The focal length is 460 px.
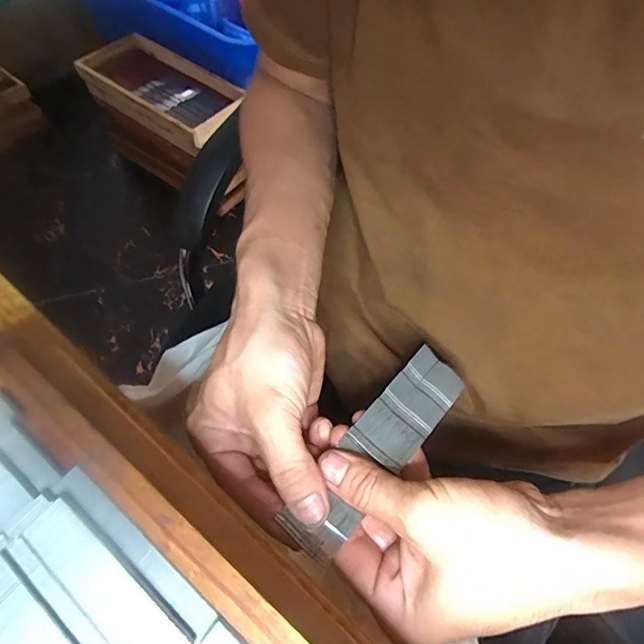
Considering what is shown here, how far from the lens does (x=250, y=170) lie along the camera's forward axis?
1.096 feet

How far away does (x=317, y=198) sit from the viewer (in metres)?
0.341

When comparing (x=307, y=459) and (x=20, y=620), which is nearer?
(x=20, y=620)

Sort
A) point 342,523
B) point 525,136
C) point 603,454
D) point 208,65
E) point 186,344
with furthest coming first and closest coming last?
point 208,65 > point 186,344 > point 603,454 > point 342,523 > point 525,136

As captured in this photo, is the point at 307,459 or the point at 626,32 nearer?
the point at 626,32

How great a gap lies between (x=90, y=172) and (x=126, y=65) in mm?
367

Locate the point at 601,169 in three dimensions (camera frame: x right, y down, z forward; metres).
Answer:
(0.125, -0.068, 0.206)

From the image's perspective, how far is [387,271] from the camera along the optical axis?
0.349m

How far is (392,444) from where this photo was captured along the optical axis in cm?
27.0

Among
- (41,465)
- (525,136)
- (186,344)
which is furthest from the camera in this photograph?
(186,344)

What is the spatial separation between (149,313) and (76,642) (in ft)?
3.379

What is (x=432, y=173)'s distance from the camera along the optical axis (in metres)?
0.287

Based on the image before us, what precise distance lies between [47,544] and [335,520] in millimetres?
133

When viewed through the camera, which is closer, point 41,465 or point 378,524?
point 41,465

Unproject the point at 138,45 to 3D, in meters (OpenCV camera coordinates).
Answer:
(-0.513, -0.773, 1.280)

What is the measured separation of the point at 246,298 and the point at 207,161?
32.6 centimetres

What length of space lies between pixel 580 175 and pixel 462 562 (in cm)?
18.1

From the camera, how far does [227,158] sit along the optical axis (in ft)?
1.707

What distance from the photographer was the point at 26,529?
0.180 m

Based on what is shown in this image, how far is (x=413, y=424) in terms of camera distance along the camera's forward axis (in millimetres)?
277

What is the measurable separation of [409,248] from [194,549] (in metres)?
0.244

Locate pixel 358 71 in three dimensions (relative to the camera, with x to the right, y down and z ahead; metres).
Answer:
(0.021, -0.147, 0.269)

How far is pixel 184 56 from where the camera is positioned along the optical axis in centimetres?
120.3
